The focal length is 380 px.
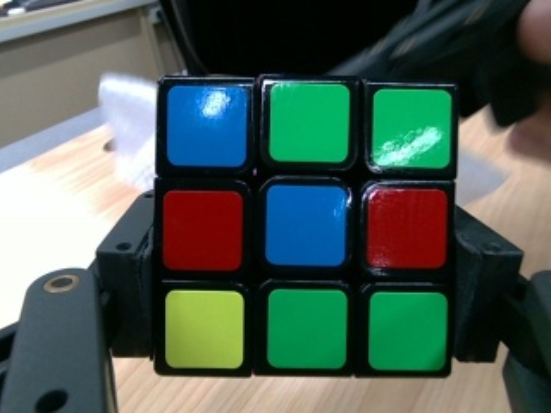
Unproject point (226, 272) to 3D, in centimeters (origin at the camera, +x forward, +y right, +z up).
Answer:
(7.5, -1.0, -1.3)

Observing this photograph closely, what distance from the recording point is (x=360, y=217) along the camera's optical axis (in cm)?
7.5

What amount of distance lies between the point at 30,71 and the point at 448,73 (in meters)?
1.644

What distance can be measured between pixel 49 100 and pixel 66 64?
0.166 meters

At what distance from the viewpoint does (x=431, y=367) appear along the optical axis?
75 mm

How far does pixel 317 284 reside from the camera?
2.92 inches

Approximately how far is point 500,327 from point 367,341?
25 millimetres

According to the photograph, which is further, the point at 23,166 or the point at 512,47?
the point at 23,166

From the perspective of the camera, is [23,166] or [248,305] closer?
[248,305]

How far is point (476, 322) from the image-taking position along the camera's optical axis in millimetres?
74

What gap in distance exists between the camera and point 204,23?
4.477 ft

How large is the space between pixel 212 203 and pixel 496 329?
60mm

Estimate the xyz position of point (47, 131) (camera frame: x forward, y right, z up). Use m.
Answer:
(1.471, -0.942, 0.309)

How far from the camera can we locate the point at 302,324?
0.074 m

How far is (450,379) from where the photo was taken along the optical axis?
0.605 feet

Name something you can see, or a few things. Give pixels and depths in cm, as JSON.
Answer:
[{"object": "cube", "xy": [303, 226], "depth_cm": 7.5}]

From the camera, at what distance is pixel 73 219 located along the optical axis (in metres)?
0.327

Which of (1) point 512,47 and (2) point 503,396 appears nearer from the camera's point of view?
(1) point 512,47
